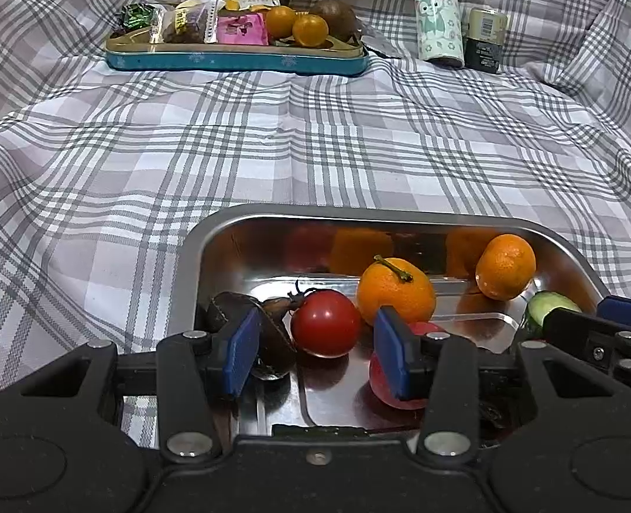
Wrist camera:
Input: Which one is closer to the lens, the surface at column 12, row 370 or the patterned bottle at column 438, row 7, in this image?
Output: the surface at column 12, row 370
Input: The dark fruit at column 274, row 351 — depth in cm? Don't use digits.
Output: eighteen centimetres
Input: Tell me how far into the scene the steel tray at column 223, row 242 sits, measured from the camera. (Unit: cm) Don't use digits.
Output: twenty-three centimetres
